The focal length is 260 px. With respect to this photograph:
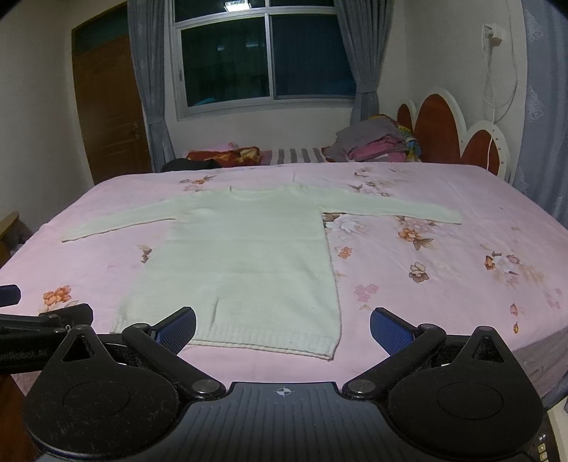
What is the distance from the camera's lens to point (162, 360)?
66 millimetres

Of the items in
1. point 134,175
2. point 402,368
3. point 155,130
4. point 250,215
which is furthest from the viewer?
point 155,130

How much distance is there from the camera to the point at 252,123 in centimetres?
218.9

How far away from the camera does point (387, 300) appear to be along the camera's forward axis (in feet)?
1.26

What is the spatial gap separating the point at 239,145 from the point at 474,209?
6.855 ft

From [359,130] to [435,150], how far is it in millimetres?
617

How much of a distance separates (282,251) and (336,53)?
2.23 meters

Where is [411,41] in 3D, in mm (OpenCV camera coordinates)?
(1083, -1750, 1555)

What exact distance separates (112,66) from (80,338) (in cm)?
290.7

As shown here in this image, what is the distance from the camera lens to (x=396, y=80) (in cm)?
189.1

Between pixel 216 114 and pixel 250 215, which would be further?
pixel 216 114

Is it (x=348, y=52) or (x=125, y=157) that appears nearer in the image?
(x=348, y=52)

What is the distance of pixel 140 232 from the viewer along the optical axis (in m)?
0.60

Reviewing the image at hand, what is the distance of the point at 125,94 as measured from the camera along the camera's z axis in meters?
1.89

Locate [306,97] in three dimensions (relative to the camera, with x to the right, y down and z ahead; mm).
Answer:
(190, -1333, 2095)

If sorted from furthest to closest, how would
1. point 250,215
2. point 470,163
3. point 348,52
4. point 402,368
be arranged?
point 348,52
point 470,163
point 250,215
point 402,368

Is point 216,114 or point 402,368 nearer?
point 402,368

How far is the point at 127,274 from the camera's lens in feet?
1.52

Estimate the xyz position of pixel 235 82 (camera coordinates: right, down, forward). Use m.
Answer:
(-0.443, -1.473, 2.033)

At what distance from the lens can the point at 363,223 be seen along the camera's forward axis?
1.913ft

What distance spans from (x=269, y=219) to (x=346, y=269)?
0.786ft

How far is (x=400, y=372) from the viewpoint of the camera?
6.1cm

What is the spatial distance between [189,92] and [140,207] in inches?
75.43
